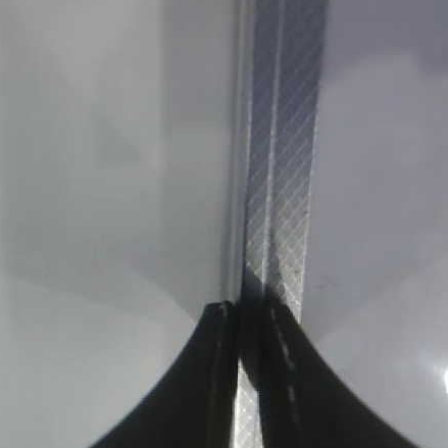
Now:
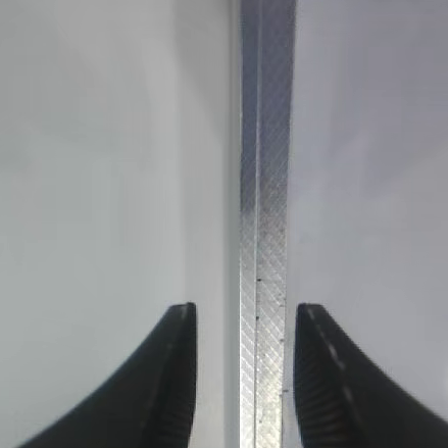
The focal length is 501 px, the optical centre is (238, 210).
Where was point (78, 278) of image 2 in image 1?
[16, 336]
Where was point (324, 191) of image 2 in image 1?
[353, 224]
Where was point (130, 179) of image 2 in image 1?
[91, 204]
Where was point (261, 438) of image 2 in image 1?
out of view
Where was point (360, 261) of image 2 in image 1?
[393, 312]
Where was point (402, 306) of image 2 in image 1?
[439, 366]
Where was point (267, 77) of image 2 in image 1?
[289, 69]
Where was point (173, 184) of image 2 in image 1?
[152, 212]
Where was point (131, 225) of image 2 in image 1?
[91, 266]
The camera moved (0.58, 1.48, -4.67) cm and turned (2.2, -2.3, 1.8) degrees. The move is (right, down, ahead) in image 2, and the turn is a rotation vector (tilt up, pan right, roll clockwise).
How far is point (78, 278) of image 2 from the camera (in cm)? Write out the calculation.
In image 1: (16, 336)
Lens distortion: small
Corrected for the turn = (16, 336) rotated by (-2.2, 2.3, -1.8) degrees = (42, 361)
Shift in y = 361 - 278 = 83 px
Pixels from centre = 361 - 210 = 151 px
Depth = (focal length * move down - pixels from centre * move ahead) / shift = (501 * 1.48 - 151 * (-4.67)) / 83 = (741.48 - (-705.17)) / 83 = 1446.65 / 83 = 17.4 cm
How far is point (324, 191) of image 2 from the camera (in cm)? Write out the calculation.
In image 1: (353, 224)
Lens distortion: small
Corrected for the turn = (353, 224) rotated by (-2.2, 2.3, -1.8) degrees = (375, 240)
Shift in x = 375 - 324 = 51 px
Pixels from centre = 375 - 238 = 137 px
Depth = (focal length * move right - pixels from centre * move ahead) / shift = (501 * 0.58 - 137 * (-4.67)) / 51 = (290.58 - (-639.79)) / 51 = 930.37 / 51 = 18.2 cm
